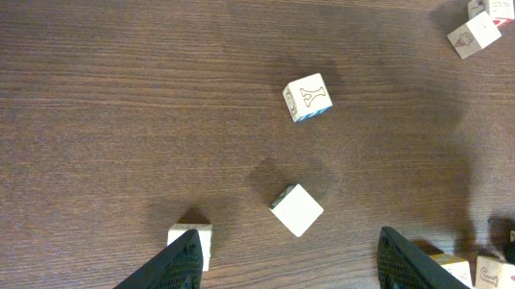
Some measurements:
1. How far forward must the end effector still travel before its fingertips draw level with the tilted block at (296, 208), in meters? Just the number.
0.126
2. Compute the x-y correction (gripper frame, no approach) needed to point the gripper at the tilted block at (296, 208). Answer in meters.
0.004 to the right and 0.089 down
